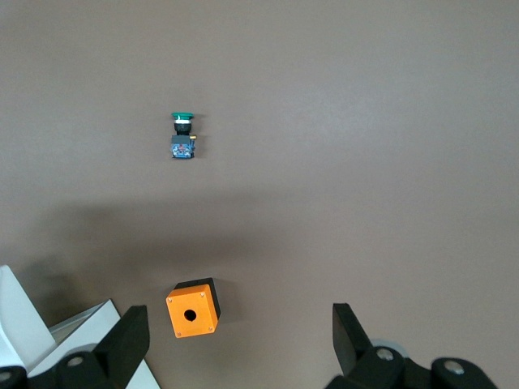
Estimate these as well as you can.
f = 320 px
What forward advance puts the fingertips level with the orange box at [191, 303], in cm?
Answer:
approx. 36.6 cm
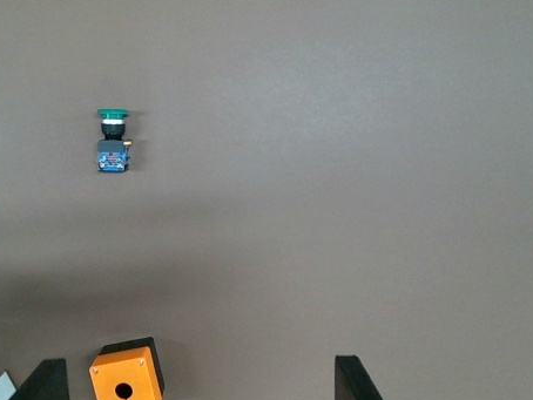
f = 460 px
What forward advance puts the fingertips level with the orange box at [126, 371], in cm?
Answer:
approx. 38.2 cm
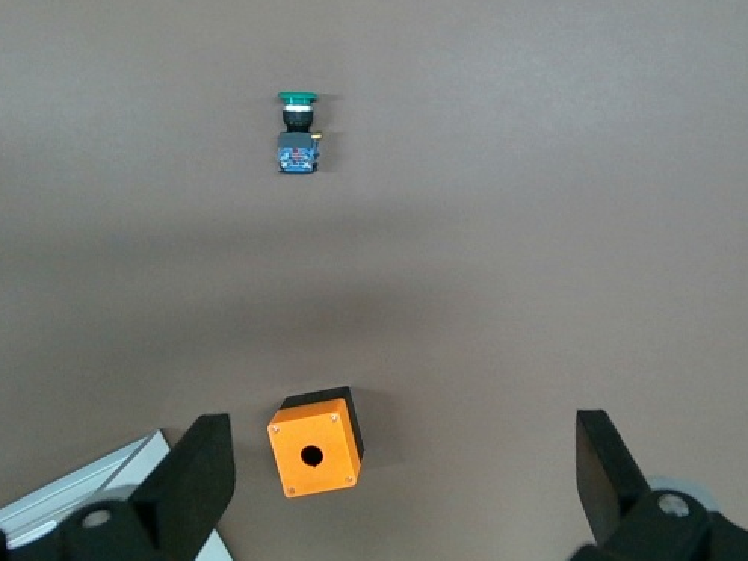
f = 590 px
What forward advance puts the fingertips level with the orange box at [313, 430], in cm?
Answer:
approx. 38.2 cm
